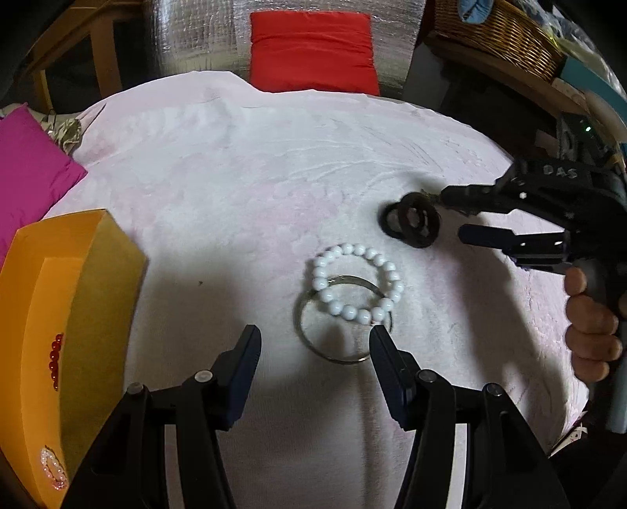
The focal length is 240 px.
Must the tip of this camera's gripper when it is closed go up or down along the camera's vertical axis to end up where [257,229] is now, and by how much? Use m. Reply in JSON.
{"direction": "up", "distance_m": 0.068}

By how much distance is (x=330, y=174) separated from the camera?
0.241m

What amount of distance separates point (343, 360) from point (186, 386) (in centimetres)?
9.9

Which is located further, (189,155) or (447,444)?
(189,155)

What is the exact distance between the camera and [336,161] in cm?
25.6

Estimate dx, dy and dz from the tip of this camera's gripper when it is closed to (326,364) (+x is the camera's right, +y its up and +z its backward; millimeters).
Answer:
(8, -24, -10)

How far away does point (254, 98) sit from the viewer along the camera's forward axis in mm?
390

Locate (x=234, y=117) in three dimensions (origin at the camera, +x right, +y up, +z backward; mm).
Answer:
(-132, 253, -328)

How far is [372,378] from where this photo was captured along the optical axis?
137mm

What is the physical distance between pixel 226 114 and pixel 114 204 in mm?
240

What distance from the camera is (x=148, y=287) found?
0.522ft

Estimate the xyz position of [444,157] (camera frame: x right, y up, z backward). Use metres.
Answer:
(0.205, 0.175, -0.306)

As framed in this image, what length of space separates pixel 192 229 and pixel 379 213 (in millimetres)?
170

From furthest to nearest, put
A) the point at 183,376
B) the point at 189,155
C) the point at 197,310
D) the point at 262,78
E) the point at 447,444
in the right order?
the point at 262,78 > the point at 189,155 > the point at 197,310 > the point at 183,376 > the point at 447,444

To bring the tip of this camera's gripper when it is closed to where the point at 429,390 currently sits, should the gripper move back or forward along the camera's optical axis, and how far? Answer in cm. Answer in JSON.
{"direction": "back", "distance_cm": 6.3}

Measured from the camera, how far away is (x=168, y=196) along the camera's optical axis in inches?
8.47

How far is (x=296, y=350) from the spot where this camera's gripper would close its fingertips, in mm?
24

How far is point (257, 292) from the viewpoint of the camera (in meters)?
0.165

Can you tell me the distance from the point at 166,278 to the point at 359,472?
0.638 feet

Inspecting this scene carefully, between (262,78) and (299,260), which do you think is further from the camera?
(262,78)

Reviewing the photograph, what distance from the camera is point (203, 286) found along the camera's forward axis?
165 mm

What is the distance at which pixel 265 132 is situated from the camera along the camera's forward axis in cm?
29.7

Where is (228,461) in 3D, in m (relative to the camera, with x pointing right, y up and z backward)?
(-0.051, -0.115, -0.103)

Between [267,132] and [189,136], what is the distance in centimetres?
13.1

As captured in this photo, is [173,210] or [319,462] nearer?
[319,462]

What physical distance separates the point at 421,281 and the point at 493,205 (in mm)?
83

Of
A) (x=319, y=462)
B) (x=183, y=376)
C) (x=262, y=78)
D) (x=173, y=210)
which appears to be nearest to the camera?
(x=319, y=462)
